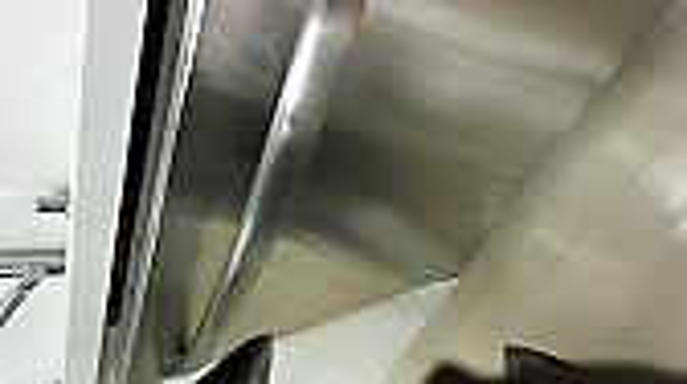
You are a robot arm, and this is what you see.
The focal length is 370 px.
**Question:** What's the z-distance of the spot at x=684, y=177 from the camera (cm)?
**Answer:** The spot at x=684, y=177 sits about 65.7 centimetres away.

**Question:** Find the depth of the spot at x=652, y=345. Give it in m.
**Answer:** 0.685 metres, roughly.

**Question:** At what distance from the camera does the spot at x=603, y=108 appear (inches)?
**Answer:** Roughly 29.6 inches from the viewpoint.

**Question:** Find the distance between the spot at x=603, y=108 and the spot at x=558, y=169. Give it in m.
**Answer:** They're about 0.148 metres apart.

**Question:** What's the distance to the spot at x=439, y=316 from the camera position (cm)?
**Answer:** 106.4 centimetres.

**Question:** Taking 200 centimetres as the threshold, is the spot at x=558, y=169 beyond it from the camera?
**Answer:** No.

